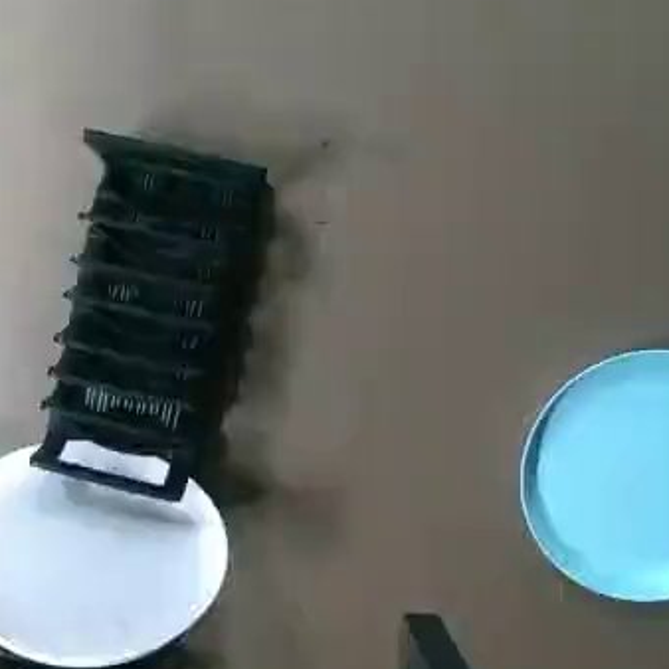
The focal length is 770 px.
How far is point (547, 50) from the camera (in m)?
0.537
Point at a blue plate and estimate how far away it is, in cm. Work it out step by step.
Location: (652, 481)
Opposite edges: (653, 351), (653, 600)
Size in the image = 600 - 351 = 249 px
True size: about 18.5 cm
Distance from the camera = focal length * true size / size in the image = 770 * 18.5 / 249 = 57.2 cm
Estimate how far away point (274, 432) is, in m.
0.576
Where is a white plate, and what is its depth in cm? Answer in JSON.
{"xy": [82, 574], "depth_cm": 49.5}
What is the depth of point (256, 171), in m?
0.505
